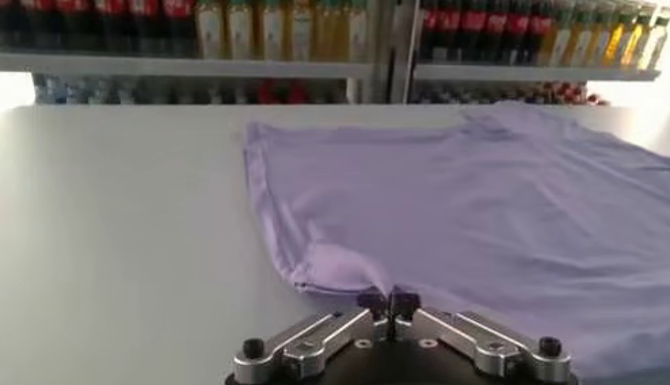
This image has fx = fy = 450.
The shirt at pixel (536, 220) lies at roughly 17 inches from the camera.
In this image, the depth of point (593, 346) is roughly 11 inches.
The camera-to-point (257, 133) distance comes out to 22 inches.
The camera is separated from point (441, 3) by 46 inches.
